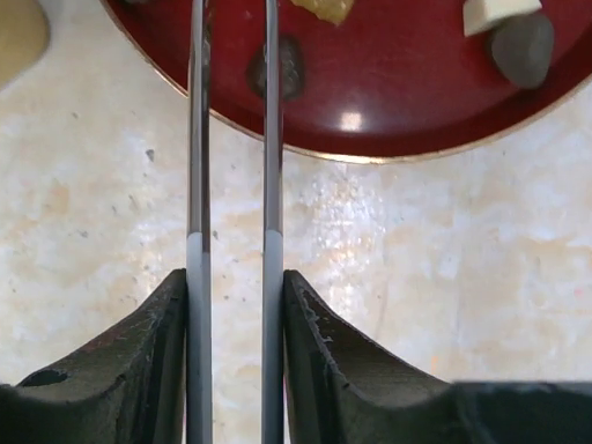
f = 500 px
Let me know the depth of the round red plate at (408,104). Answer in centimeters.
around 26.8 cm

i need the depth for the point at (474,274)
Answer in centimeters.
around 29.9 cm

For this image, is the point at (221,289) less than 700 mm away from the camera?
yes

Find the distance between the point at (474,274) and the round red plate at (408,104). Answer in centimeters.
around 10.6 cm

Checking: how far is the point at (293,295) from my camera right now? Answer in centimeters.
around 11.8 cm

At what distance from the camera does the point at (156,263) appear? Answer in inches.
around 10.9 in

